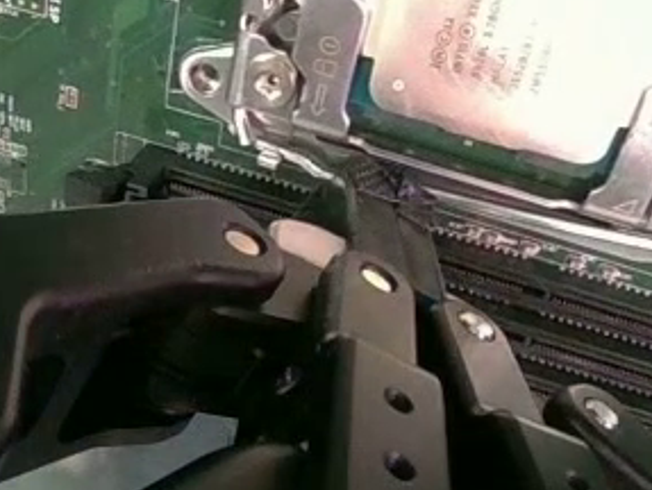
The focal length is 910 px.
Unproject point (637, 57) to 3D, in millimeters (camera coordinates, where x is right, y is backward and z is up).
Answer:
(45, -131, 27)

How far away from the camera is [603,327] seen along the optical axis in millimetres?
160

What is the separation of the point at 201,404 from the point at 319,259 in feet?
0.10

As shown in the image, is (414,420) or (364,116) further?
(364,116)

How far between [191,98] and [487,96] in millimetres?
52

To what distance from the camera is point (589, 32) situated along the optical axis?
13.1cm

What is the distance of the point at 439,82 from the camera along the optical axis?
0.14 metres

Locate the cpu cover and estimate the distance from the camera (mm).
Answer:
[323,1], 138 mm

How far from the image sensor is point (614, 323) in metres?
0.16

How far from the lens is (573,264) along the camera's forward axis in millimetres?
157

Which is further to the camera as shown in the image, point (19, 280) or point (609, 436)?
point (609, 436)

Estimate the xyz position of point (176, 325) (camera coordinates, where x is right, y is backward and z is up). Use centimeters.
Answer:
(-1.7, -10.3, -0.9)

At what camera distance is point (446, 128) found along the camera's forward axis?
14.3 cm

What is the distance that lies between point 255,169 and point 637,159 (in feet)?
0.21

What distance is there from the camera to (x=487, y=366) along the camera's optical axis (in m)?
0.12

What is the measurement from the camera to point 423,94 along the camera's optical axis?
14.1cm

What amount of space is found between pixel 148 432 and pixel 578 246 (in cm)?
8.2

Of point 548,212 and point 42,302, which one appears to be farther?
point 548,212
